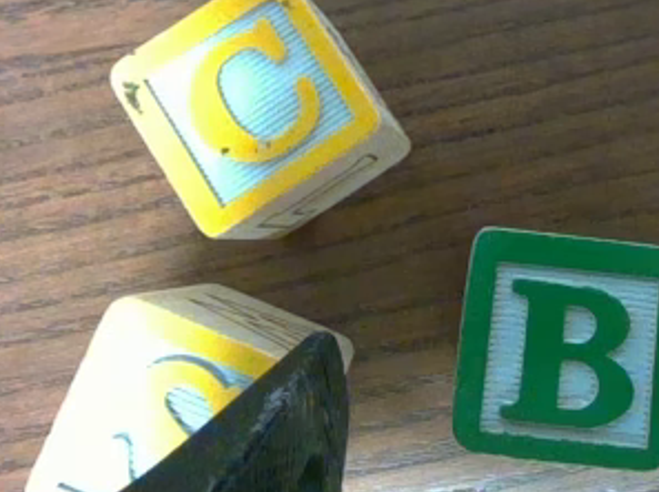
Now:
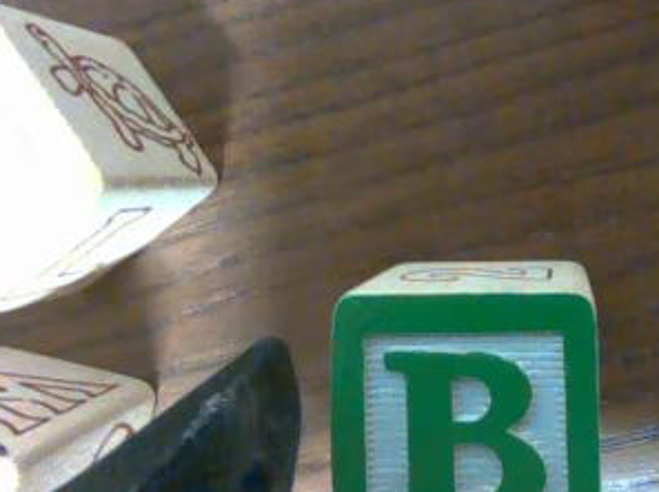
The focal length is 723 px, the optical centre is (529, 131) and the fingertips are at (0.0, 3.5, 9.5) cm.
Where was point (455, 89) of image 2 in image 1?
[617, 81]
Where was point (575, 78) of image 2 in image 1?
out of view
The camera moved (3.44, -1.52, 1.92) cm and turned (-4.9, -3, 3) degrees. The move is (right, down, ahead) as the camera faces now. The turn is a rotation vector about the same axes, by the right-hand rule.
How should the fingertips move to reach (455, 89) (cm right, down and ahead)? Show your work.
In image 1: (617, 81)
Lens distortion: small
Without the rotation = (617, 81) rotated by (4.9, 3, -3) degrees = (652, 12)
Shift in x = 652 - 455 = 197 px
Pixels from centre = 652 - 529 = 123 px
Depth = (focal length * move right - pixels from centre * move ahead) / shift = (723 * 3.44 - 123 * 1.92) / 197 = (2487.12 - 236.16) / 197 = 2250.96 / 197 = 11.4 cm
Right of the camera = (x - centre x) * depth / focal length = (455 - 529) * 11.4 / 723 = -1.2 cm
Down from the camera = (y - centre y) * depth / focal length = (89 - 131) * 11.4 / 723 = -0.7 cm
From the fingertips = (right, down, depth) - fingertips = (-1.2, -0.7, 11.4) - (0.0, 3.5, 9.5) = (-1.2, -4.2, 1.9) cm
Would the fingertips close on that exact spot? no
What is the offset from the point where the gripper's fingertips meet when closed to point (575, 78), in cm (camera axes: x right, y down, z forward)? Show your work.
In image 1: out of view, so can't triangulate
Depth by eye: about 11.3 cm
Right of the camera = (x - centre x) * depth / focal length = (575 - 529) * 11.3 / 723 = 0.7 cm
Down from the camera = (y - centre y) * depth / focal length = (78 - 131) * 11.3 / 723 = -0.8 cm
From the fingertips = (right, down, depth) - fingertips = (0.7, -0.8, 11.3) - (0.0, 3.5, 9.5) = (0.7, -4.3, 1.8) cm
Would the fingertips close on that exact spot? no
